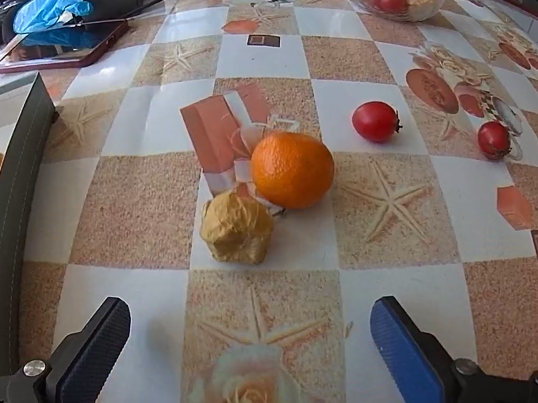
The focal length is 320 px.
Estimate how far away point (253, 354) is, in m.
0.114
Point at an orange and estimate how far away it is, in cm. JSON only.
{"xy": [291, 170], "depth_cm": 12.4}
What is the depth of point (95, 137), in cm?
17.9
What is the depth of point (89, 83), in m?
0.214
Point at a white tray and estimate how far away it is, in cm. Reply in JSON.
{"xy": [15, 192], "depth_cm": 13.8}
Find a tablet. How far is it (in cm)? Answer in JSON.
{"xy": [69, 44], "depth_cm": 24.4}
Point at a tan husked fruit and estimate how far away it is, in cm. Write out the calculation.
Position in the image: (236, 227)
Edge pixels: (200, 222), (272, 231)
Span in pixels = sqrt((272 - 200)^2 + (231 - 222)^2) = 73 px
Actual span ≈ 2.8 cm
Depth = focal length * actual span / span in pixels = 320 * 2.8 / 73 = 12.3 cm
